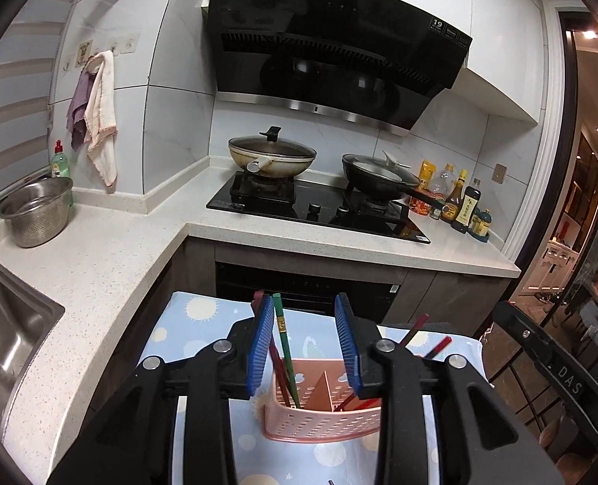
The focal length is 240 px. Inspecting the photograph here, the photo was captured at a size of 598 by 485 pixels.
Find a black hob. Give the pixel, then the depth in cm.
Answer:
[318,213], 79.0 cm

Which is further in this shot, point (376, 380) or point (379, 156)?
point (379, 156)

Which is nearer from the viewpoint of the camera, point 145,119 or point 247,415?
point 247,415

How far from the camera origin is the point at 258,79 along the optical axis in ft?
2.671

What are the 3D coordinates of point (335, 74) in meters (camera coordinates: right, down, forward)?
(0.141, -0.659, 0.781)

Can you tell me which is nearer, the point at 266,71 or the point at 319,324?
the point at 319,324

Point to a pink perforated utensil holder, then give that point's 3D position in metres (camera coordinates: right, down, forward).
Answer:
[322, 418], at (0.023, 0.182, 0.201)

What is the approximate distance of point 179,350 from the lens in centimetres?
34.3

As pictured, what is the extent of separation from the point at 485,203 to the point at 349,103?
0.890 metres

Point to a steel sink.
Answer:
(10, 336)

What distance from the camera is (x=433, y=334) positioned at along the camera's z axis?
1.532 ft

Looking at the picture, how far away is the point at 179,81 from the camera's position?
1.866ft

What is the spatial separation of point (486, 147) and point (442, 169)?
1.095 ft

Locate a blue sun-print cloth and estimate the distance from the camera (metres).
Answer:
(200, 312), 0.422 metres

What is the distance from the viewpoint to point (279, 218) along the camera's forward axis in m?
0.718

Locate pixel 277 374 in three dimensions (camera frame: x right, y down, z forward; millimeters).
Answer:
(-22, 133, 217)

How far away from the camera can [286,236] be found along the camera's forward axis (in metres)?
0.638

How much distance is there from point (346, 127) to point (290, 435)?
113.5 cm

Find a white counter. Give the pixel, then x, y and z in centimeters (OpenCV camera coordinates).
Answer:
[117, 265], at (-37.2, 4.9, 39.5)

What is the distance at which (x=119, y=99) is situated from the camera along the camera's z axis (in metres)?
0.421

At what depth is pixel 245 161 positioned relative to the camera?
73.7 cm

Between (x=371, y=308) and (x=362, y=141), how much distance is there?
0.759 m

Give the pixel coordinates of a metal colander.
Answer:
[36,211]
